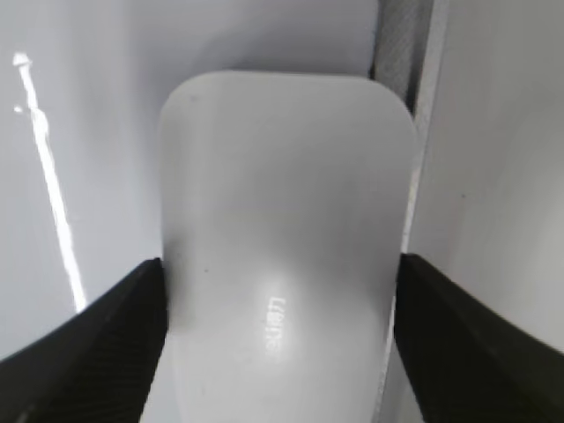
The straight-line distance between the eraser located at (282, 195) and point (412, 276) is 3.7 cm.
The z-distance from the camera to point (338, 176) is 10.0 cm.
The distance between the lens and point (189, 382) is 11.3 cm.
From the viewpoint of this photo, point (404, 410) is 19.4 cm away.
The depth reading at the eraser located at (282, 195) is 10.0 cm.
